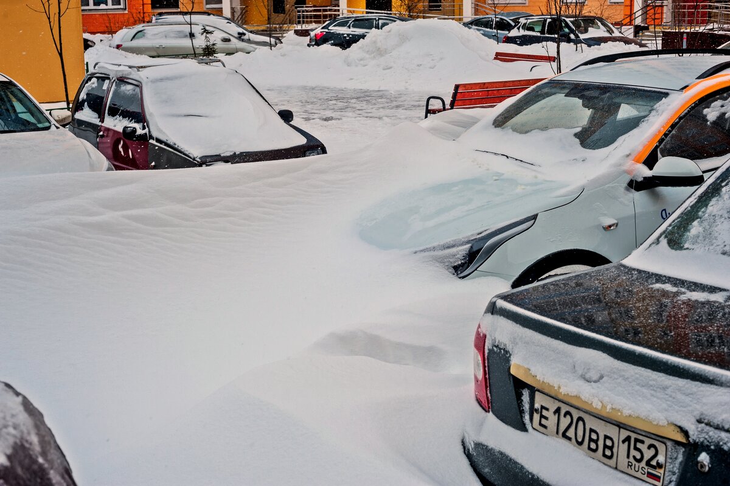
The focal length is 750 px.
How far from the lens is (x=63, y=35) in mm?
15180

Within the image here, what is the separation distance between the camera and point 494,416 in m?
2.45

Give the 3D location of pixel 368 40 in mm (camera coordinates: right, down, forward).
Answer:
(105, -6331, 23297)

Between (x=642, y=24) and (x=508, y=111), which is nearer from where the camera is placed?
(x=508, y=111)

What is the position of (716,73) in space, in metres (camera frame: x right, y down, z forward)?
(2.19, -1.05, 4.64)

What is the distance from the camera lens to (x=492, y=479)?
2.38m

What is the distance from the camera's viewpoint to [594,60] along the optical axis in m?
5.74

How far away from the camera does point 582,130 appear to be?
4.77 m

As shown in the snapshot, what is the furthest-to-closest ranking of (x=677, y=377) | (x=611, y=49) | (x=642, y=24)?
(x=642, y=24), (x=611, y=49), (x=677, y=377)

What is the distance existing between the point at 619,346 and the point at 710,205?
107 centimetres

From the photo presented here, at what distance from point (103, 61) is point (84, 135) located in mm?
1558

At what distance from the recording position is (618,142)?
4.43m

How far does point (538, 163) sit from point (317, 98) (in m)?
13.8

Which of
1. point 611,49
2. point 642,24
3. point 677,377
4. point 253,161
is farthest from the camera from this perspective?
point 642,24

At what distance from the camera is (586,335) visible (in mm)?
2146

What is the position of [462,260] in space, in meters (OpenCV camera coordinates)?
(0.54, 0.10, 4.10)

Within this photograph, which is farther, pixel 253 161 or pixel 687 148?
pixel 253 161

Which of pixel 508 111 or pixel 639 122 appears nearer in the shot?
pixel 639 122

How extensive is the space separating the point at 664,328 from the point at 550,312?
1.14 ft

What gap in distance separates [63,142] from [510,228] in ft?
16.0

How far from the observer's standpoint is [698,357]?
6.36 ft

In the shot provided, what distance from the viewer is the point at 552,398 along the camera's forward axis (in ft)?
7.22

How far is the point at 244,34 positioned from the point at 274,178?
20988mm
